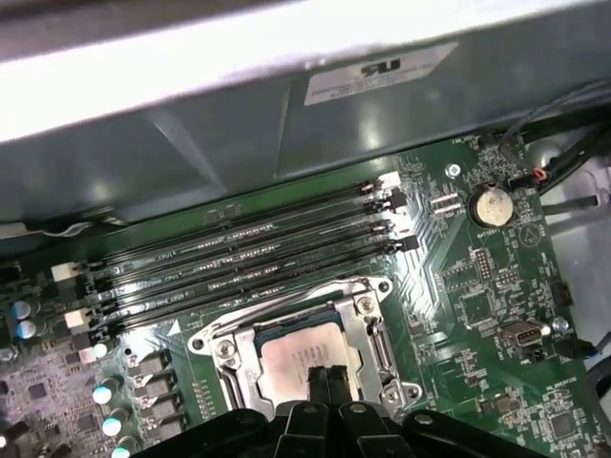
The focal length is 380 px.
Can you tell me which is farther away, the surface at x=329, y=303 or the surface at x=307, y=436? the surface at x=329, y=303
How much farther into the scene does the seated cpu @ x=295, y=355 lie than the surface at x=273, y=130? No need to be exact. about 79mm
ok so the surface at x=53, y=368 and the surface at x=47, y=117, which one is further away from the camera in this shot the surface at x=53, y=368
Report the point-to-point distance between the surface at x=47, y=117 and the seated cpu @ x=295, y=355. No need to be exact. about 161mm
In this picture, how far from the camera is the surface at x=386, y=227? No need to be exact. about 183mm
